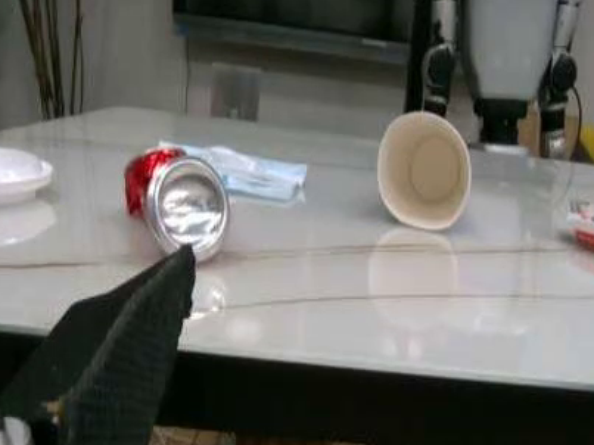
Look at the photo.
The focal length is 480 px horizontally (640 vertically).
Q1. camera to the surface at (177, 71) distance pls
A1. 2.61 m

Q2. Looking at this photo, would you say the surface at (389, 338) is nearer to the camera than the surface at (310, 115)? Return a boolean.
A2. true

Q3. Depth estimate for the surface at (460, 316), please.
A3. 0.30 m

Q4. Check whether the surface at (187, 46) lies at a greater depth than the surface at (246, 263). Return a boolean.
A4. true

